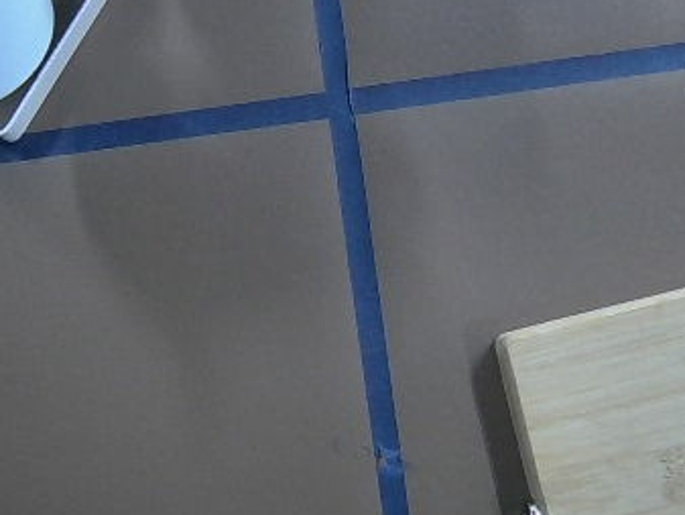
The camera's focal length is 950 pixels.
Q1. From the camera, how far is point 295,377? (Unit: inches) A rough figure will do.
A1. roughly 14 in

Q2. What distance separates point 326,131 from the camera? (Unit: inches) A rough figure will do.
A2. roughly 14 in

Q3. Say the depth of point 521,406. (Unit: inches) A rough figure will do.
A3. roughly 13 in

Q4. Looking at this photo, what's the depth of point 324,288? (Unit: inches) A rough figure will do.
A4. roughly 14 in

